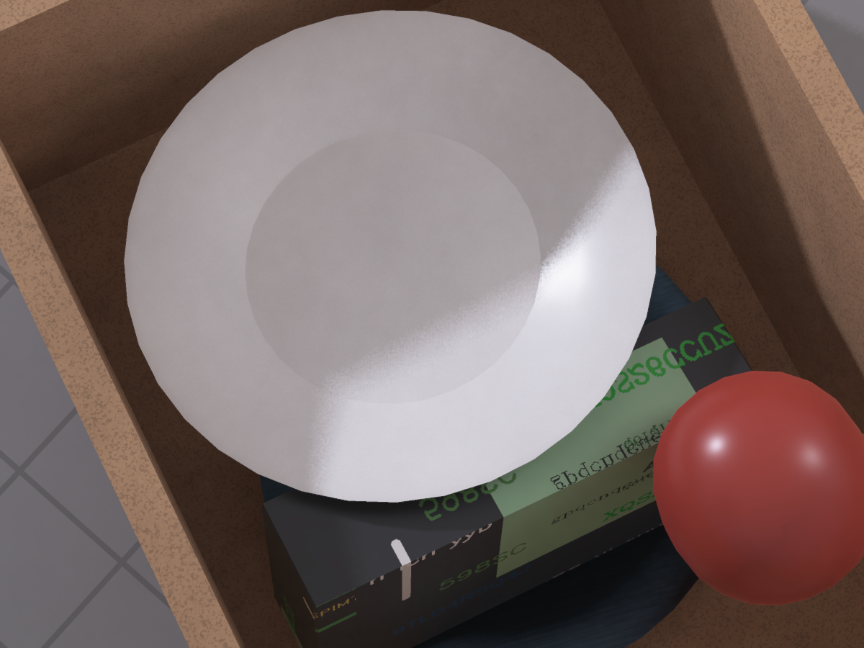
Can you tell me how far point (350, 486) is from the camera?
73.0 cm

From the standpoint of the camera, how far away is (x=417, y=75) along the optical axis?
789mm

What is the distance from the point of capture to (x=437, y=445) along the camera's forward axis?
73.9 centimetres

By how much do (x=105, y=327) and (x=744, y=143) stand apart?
0.250 m

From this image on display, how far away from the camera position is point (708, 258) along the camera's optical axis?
0.873 meters

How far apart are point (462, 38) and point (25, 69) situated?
5.93 inches

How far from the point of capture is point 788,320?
2.771 ft

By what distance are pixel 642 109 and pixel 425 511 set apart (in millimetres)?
225

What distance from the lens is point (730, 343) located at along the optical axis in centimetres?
76.1

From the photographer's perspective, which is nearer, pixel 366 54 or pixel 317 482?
pixel 317 482

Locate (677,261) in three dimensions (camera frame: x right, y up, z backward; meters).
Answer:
(0.095, 0.024, -0.873)

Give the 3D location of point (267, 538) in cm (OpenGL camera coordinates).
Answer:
(-5.5, -7.1, -75.6)

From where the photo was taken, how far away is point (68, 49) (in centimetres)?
74.8

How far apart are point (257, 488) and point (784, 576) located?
23.2cm

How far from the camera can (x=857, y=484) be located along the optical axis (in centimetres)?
69.5

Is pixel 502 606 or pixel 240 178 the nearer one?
pixel 240 178

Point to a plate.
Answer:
(390,255)

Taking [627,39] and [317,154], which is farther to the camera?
[627,39]
